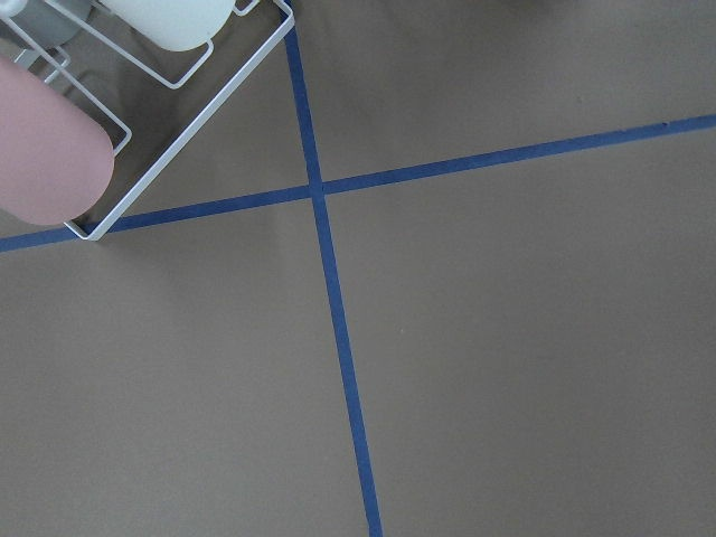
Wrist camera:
depth order pixel <303, 176> vs pixel <36, 196> - farther:
pixel <303, 176>
pixel <133, 386> depth from viewpoint:
39 cm
pixel <651, 434> → pixel <303, 176> length:
32 cm
viewer distance to pixel <465, 382>:
39 cm
distance from camera to pixel <506, 360>:
39 cm
spatial distance pixel <133, 386> to pixel <36, 196>:
16 cm
